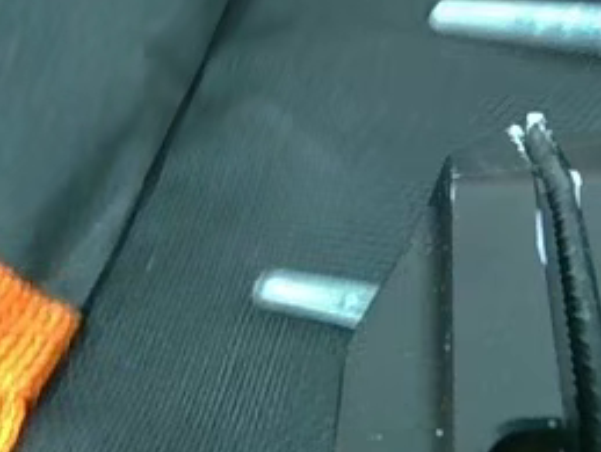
Estimate depth: the point at (520,205). Answer in meters. Answer in a sentence.
Its depth is about 0.072 m.

Estimate, in the real 3D scene, the distance from the point at (488,214) to the point at (520,205). Answer in meters. Tell me briefly.
Around 0.003 m, point to point.

Please tell me the depth of the point at (135,242) as seen from the camera. Answer in meters. Tell me briefly.
Approximately 0.117 m.

Let me know the depth of the point at (488,214). Answer in meters. Tell me briefly.
Roughly 0.072 m from the viewpoint.

If I'm looking through this camera, how far away is the point at (98,17)? Answer in meters. Tell me briefly.
Roughly 0.119 m.

Taking depth into account, what's the distance between the point at (326,19) and the point at (8,59)? Answer in meters. Tell me briefly.
Straight line: 0.045 m.

Report the depth value at the point at (3,413). Answer in meters. Tell me briefly.
Approximately 0.104 m.

